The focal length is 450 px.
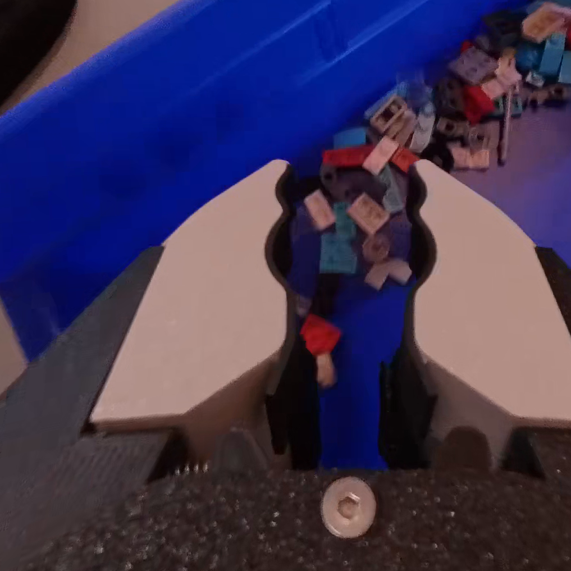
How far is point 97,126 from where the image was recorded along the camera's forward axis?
0.133m

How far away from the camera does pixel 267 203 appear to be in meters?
0.106

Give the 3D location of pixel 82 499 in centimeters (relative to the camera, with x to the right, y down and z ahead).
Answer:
(-2.3, 2.4, 6.5)

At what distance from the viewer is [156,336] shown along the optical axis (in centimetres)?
8.1

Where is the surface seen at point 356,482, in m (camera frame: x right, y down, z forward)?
(0.009, 0.022, 0.058)

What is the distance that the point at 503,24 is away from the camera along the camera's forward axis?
179 mm

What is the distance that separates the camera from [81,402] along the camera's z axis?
0.074 meters

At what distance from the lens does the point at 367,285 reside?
0.197 meters

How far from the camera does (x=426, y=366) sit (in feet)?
0.235

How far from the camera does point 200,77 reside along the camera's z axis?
0.134m

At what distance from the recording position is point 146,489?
61 millimetres
